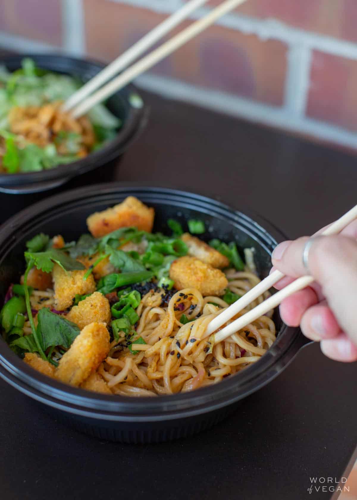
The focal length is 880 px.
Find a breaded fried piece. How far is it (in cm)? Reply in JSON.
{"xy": [121, 217], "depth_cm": 54.7}
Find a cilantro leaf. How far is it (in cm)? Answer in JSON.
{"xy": [52, 258], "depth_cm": 51.6}
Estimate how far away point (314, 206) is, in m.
0.643
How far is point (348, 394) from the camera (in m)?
0.507
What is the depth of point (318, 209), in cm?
63.9
